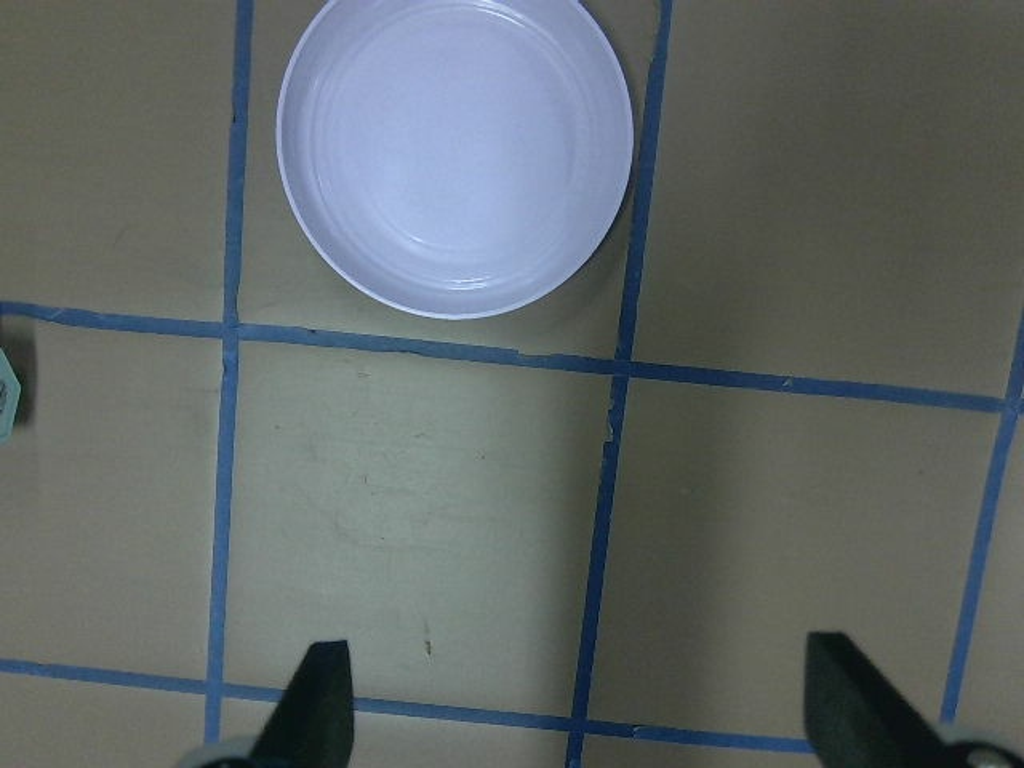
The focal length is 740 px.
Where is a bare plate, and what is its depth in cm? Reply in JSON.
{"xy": [458, 152], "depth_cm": 44.0}
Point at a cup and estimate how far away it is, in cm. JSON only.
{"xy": [8, 399], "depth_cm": 45.5}
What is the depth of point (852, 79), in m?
0.434
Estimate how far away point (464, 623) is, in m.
0.485
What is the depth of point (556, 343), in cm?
45.8
